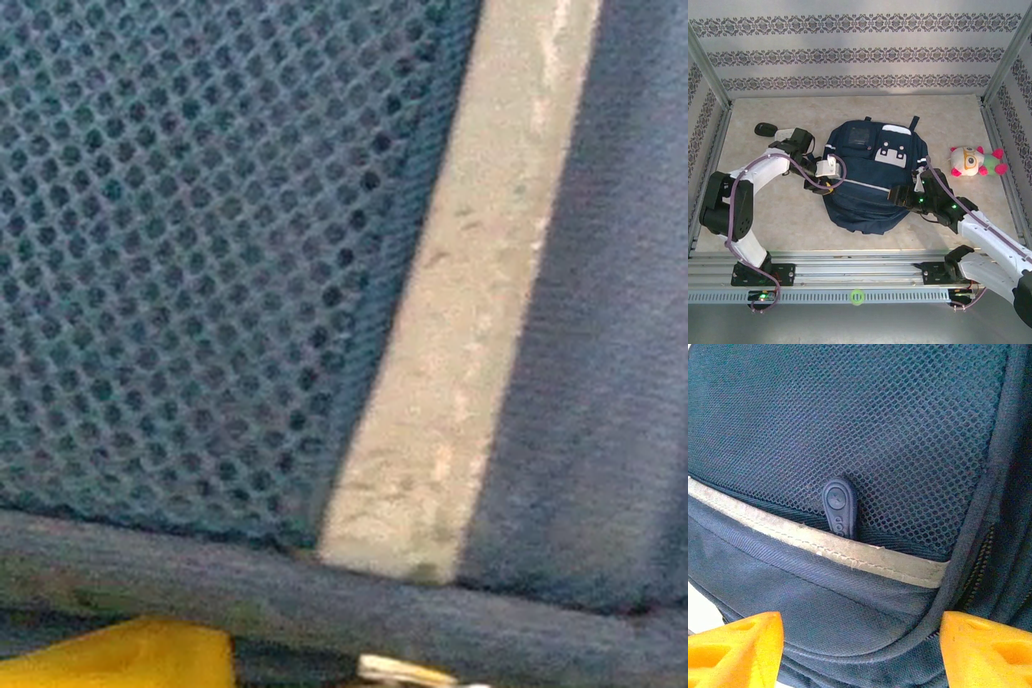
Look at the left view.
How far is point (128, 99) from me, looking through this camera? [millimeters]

Somewhere near 88 millimeters.

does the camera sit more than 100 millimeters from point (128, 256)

No.

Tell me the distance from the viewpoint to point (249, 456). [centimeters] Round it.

Maybe 8 centimeters.

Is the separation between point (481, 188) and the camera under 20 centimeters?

Yes.

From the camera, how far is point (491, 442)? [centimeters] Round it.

The depth is 7 centimeters.

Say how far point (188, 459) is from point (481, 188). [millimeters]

They're about 32 millimeters apart.

